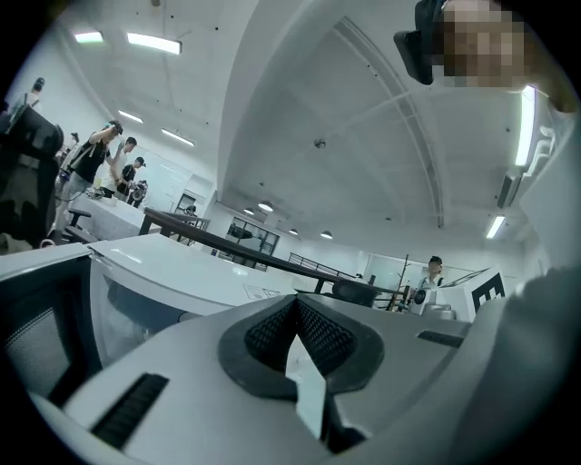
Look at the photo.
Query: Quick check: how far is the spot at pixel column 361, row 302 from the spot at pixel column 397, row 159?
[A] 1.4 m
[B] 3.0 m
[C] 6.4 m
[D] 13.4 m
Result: B
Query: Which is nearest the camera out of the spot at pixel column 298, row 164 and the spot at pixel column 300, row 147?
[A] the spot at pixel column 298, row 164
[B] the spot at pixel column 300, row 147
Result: B
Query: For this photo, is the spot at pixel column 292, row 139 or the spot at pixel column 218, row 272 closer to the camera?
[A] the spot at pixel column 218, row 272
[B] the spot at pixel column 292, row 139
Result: A
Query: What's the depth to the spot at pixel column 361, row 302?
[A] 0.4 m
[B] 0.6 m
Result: B
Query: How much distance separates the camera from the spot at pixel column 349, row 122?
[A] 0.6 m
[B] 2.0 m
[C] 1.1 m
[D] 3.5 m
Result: B
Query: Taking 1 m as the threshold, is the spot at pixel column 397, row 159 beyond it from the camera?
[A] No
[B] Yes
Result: B
